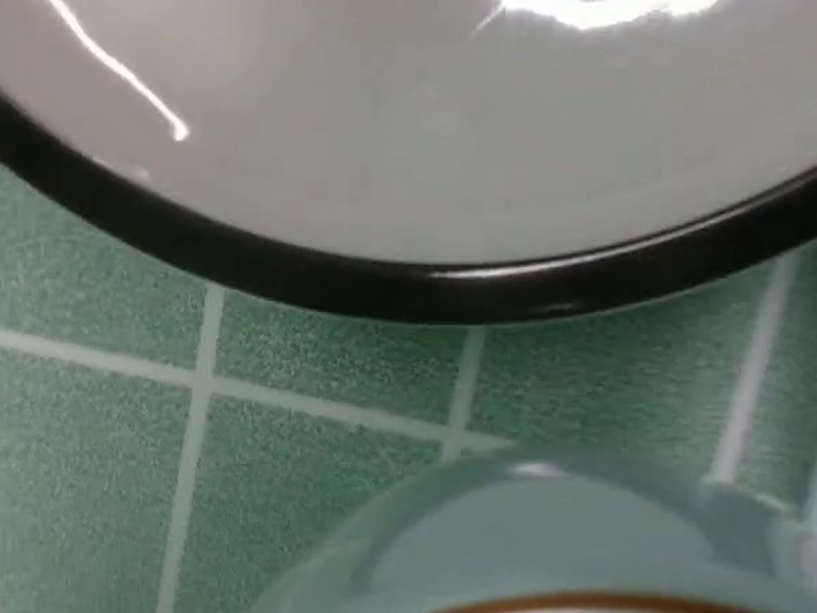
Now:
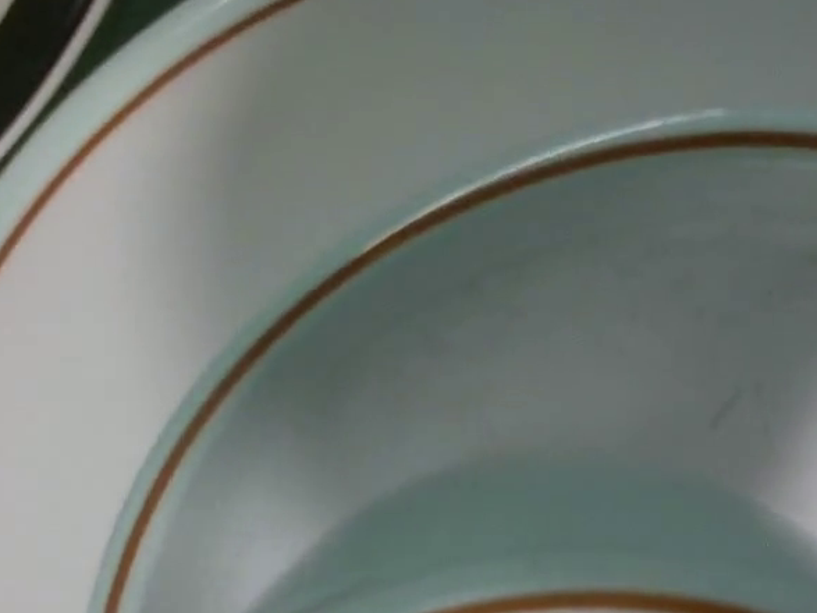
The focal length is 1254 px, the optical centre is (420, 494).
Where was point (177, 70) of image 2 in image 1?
out of view
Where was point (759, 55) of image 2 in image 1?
out of view
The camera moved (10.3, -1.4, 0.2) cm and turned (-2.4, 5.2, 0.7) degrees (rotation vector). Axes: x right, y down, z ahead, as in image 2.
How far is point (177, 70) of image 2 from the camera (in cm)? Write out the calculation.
Match in image 1: out of view, so can't triangulate
Estimated depth ≈ 13.8 cm
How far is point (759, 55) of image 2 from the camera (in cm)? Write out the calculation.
Match in image 1: out of view, so can't triangulate
Estimated depth ≈ 13.7 cm
